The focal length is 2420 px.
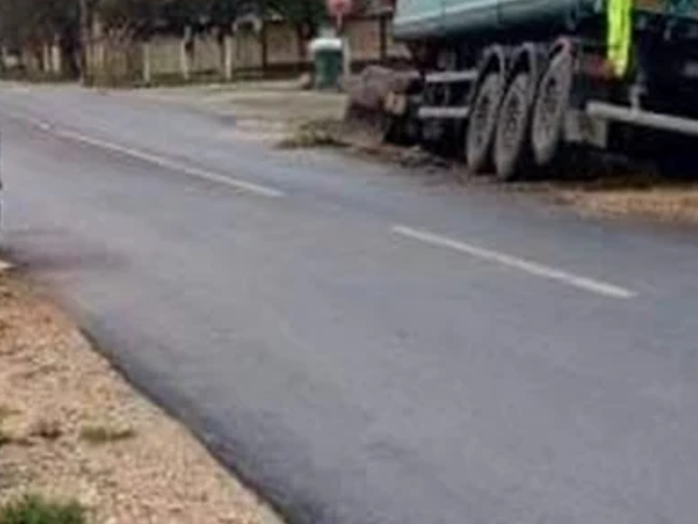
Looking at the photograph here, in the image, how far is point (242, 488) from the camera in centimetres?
905

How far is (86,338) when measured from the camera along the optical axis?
13.4 metres

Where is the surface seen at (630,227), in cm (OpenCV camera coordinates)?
(217, -27, 1882)

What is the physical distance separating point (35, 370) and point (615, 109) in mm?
10593

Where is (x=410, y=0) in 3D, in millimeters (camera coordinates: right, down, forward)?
(790, -3343, 30994)

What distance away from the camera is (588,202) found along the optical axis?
2144 cm

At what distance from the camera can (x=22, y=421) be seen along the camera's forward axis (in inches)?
416

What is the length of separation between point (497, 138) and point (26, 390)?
46.0ft

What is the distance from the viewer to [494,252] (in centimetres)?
1683

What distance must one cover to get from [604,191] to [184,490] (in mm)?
14030

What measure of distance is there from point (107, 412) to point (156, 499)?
1999 mm

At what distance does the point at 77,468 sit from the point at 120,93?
194ft

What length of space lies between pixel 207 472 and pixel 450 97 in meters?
19.3

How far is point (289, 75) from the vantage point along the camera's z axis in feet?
244

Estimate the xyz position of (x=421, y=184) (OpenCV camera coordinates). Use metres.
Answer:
(0.74, -0.79, 24.68)

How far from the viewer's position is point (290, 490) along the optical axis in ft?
29.5

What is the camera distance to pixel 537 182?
950 inches

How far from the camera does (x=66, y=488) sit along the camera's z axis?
8.88 metres
